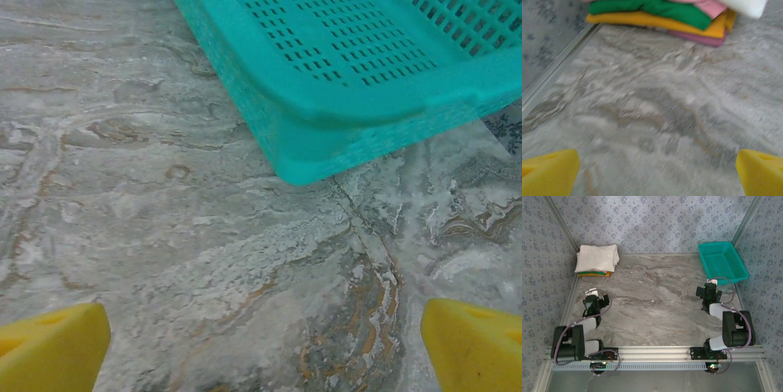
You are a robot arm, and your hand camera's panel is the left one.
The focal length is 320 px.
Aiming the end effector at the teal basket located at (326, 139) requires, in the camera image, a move up.
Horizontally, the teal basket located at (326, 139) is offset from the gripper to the right.
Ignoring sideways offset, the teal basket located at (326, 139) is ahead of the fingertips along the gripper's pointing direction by 5.8 cm.
